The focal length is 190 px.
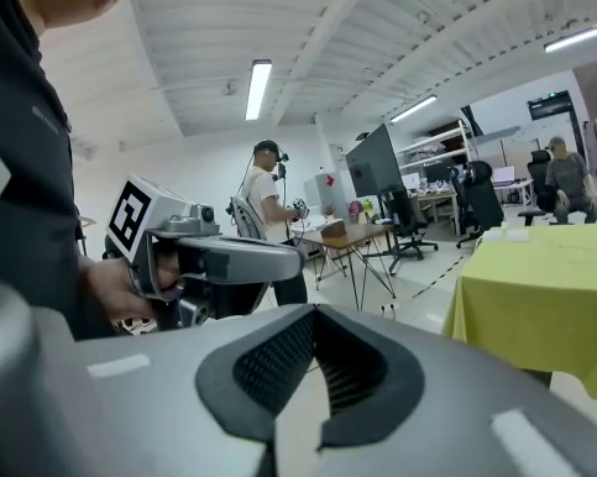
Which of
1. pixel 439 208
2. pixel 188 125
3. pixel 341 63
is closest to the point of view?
pixel 341 63

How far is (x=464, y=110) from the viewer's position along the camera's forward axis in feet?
11.890

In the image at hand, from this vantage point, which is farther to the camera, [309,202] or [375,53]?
[309,202]

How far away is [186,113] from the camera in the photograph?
226.2 cm

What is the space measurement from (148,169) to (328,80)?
3.183 m

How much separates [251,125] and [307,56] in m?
1.788

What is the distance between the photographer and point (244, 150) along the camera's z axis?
3.036 m

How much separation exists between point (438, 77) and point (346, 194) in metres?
3.014

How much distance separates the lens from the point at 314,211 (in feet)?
8.371

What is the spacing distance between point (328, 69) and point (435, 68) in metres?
2.012

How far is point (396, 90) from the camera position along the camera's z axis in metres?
2.663

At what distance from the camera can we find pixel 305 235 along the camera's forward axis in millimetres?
2144

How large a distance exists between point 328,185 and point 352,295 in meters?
1.836

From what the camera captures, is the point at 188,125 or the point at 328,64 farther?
the point at 188,125

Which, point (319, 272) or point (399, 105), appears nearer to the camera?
point (319, 272)

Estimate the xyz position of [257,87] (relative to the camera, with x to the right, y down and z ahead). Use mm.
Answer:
(-488, -1615, 1617)

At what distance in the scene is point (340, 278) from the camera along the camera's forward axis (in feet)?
8.083

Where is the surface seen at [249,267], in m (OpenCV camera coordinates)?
(-0.039, 0.023, 0.146)

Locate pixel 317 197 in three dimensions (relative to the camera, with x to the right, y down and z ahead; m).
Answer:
(0.308, -0.698, 3.068)

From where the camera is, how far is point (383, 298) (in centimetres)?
173.9

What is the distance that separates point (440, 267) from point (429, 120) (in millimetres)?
4061

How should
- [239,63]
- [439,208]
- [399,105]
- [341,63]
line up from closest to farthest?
[239,63], [341,63], [399,105], [439,208]

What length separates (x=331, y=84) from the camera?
216.5cm
